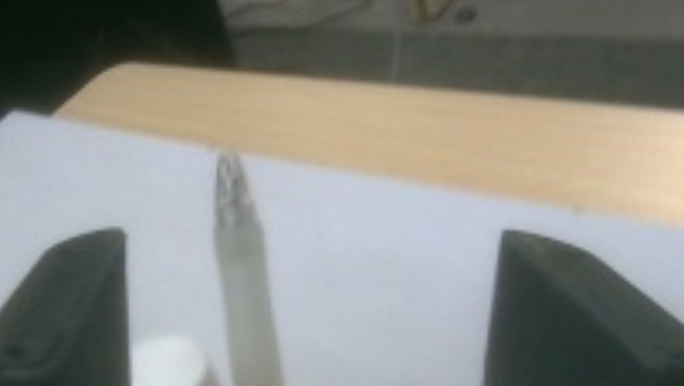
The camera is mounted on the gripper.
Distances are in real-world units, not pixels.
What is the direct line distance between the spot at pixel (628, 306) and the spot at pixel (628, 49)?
1.633 m.

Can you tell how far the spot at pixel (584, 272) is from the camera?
0.089 m.

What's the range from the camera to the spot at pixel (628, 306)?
0.082 m.

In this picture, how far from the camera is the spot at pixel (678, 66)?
1.515 m.

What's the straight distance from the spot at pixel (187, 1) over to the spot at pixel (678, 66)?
0.940 m.

